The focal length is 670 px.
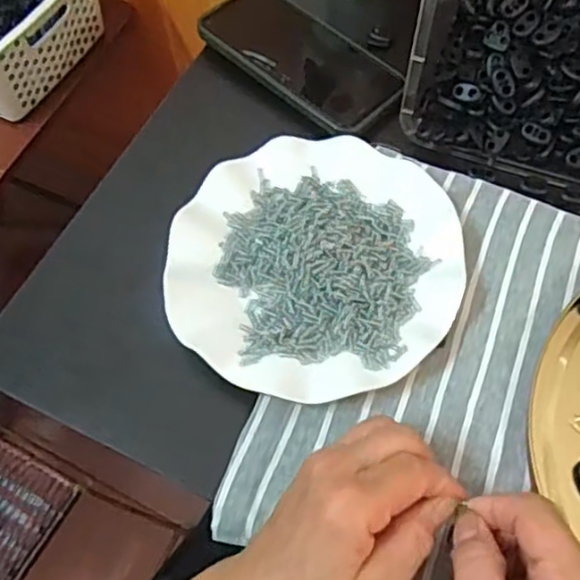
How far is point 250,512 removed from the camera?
37.9cm

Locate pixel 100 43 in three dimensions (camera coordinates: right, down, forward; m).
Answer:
(-0.235, -0.309, 0.838)

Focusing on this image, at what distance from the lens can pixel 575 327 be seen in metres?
0.42

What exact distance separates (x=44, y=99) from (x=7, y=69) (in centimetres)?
7.8

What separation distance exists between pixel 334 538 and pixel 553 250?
0.25 m

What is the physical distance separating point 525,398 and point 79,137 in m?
0.66

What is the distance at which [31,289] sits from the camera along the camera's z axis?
44.0 cm

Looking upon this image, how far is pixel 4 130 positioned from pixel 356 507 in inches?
26.02

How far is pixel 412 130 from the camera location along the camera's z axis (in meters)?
0.48

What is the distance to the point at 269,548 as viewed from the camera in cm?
31.6

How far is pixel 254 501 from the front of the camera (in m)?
0.38

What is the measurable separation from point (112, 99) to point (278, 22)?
1.011ft

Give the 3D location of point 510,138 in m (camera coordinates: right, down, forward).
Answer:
(0.156, -0.108, 0.464)

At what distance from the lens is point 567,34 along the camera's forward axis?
44.4cm

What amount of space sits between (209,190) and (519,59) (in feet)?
0.75

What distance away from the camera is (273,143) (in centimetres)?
46.2

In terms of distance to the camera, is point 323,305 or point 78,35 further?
point 78,35

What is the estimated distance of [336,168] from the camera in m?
0.46

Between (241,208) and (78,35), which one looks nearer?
(241,208)

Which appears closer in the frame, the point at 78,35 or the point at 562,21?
the point at 562,21

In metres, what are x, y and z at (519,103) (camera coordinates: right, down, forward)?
(0.159, -0.130, 0.454)
